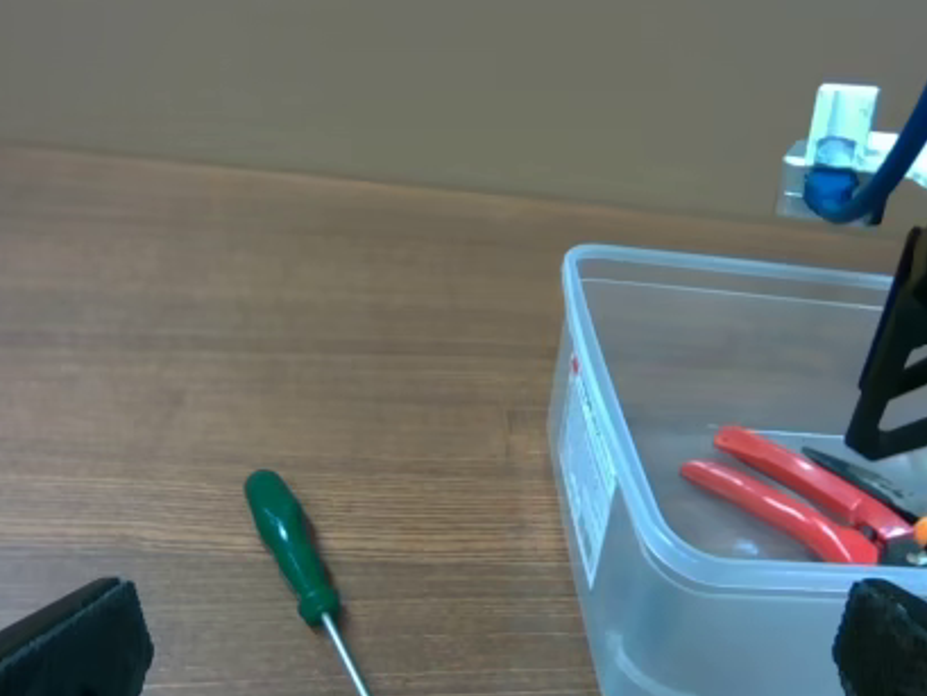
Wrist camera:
If you listed the objects in the order a Hebrew reader scans a line, which comes first, the pliers near (862, 533) or the green screwdriver near (282, 522)?
Answer:
The pliers
If the green screwdriver near (282, 522) were pushed to the right in the image, would it end up nearer the photo's centre?
Answer:
Yes
